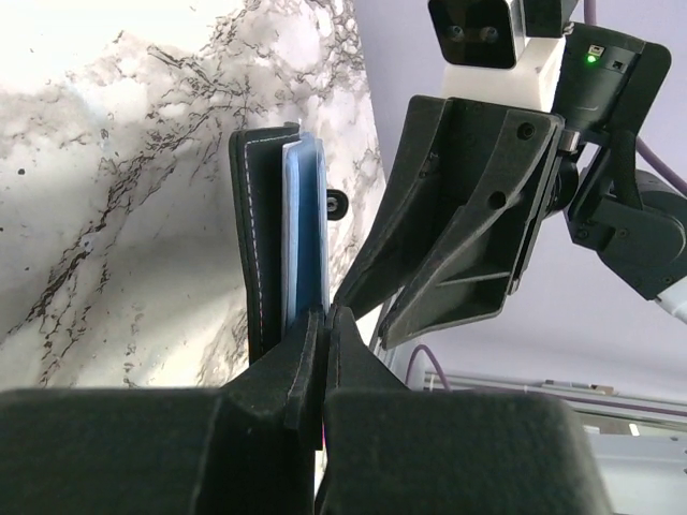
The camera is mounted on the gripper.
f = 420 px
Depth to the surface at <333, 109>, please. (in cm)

Around 38.2 centimeters.

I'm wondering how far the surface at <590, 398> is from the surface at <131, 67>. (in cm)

Somewhere around 80.5 centimeters.

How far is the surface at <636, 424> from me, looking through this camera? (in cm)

Roughly 68.4 centimeters.

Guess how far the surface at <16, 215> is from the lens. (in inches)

5.6 inches from the camera.

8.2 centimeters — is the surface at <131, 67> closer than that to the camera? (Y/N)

N

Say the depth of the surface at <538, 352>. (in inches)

About 27.9 inches.

